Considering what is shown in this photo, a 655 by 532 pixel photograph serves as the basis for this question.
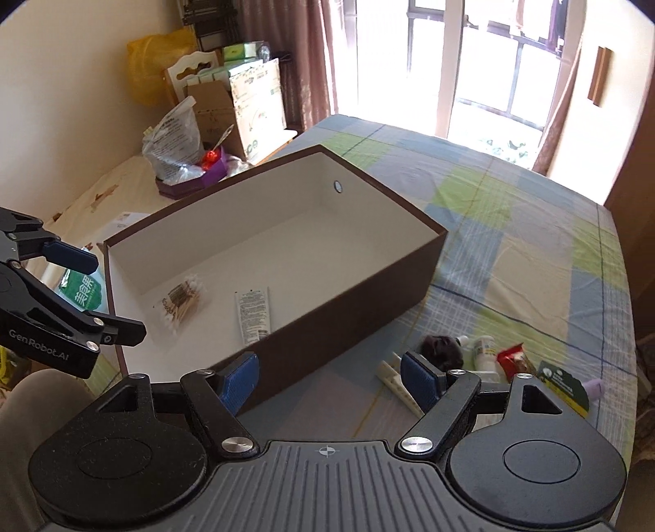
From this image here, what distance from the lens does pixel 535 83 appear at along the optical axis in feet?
3.73

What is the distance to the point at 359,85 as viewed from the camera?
171.7 centimetres

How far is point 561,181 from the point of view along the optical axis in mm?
940

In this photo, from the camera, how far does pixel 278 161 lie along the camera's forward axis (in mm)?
409

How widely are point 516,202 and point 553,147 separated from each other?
1020 mm

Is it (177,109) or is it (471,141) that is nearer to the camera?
(177,109)

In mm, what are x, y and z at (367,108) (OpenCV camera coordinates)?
(280, -1192, 1837)

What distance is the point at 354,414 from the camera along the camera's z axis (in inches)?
12.00

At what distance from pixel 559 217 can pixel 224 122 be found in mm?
1241

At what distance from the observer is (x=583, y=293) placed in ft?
1.23

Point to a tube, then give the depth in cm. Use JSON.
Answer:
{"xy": [253, 316], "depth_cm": 36.7}

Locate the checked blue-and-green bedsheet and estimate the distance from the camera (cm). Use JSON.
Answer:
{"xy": [511, 229], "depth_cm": 47.0}

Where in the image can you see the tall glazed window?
(482, 70)

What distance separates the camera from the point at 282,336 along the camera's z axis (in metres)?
0.24

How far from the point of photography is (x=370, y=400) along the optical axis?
1.032ft

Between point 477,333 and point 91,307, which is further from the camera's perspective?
point 91,307

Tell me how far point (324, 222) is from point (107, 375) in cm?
40.8

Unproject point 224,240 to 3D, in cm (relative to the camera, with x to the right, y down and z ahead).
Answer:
(-15.7, -6.5, 44.9)

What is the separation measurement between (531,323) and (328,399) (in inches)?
11.69

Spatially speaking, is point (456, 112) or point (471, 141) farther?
point (471, 141)
